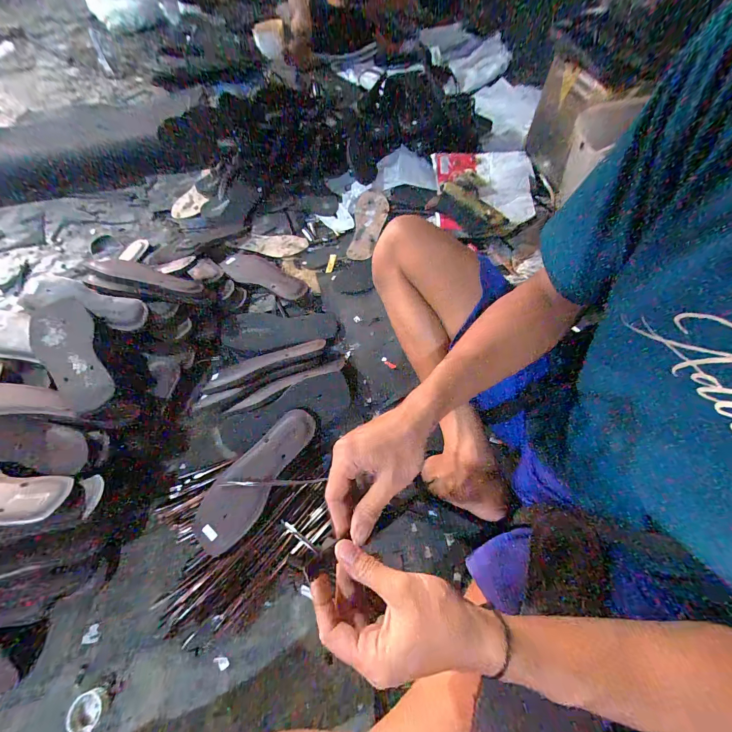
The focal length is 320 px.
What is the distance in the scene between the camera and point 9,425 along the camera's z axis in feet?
1.501

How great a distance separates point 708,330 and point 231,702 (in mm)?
664

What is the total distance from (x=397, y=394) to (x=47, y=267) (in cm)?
93.1

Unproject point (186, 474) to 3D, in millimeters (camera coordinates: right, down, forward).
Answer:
(-312, 188, 566)

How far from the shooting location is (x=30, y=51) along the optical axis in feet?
4.413

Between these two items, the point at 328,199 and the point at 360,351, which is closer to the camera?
the point at 360,351

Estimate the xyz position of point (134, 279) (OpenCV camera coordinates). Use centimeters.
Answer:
(-46.1, -17.3, 64.7)

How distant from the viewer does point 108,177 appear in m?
0.896

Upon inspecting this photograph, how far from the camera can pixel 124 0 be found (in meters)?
1.348

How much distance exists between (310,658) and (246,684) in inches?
3.58

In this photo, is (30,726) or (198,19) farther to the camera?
(198,19)

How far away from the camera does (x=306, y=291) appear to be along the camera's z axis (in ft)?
2.468

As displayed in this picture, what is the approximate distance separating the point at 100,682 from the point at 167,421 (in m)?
0.357

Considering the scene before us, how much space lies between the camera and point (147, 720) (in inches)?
16.91

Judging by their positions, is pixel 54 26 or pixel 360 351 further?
pixel 54 26

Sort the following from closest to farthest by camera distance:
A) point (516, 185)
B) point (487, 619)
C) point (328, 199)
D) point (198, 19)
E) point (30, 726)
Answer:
point (487, 619), point (30, 726), point (516, 185), point (328, 199), point (198, 19)

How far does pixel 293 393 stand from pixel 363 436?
12.63 inches

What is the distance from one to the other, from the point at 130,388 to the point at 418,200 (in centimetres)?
80.7

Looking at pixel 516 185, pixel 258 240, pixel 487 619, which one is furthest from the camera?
pixel 258 240

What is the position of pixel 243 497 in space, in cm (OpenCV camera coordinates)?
(-19.6, 21.2, 52.2)

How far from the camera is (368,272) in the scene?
2.544 ft

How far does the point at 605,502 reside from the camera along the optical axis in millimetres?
328

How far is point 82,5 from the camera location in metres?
1.607
